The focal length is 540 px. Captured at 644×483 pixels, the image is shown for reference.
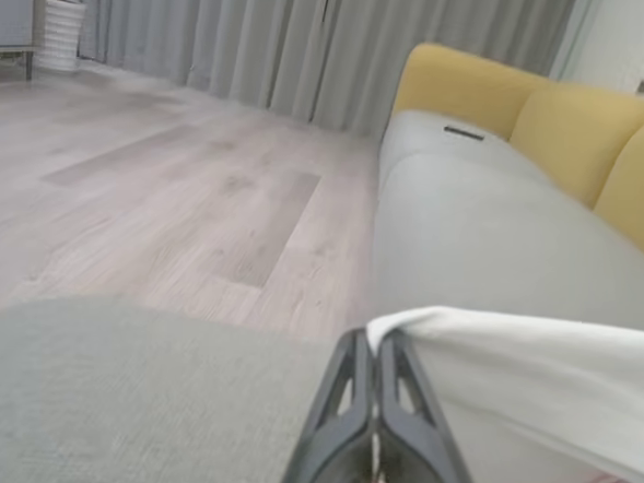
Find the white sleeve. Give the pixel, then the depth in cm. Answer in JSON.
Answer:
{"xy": [600, 396], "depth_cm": 11.1}

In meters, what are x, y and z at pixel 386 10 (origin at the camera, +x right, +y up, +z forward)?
(0.420, 1.476, 3.547)

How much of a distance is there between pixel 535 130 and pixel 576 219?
4.451 feet

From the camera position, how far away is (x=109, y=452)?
271 millimetres

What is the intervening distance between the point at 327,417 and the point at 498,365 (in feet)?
0.15

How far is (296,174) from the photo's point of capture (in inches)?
94.52

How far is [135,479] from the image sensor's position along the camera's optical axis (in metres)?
0.26

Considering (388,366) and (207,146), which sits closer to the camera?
(388,366)

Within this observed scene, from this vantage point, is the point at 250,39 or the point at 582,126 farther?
the point at 250,39

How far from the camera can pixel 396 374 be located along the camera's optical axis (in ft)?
0.29

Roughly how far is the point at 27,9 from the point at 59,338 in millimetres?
2748

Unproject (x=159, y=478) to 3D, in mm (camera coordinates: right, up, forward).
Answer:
(-81, -117, 260)

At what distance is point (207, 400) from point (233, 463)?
0.06 m

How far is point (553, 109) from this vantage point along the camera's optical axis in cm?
221.6

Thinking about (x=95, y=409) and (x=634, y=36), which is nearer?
(x=95, y=409)

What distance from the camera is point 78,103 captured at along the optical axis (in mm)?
2581

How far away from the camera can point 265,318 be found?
1169 mm

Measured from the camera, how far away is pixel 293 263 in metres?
1.48
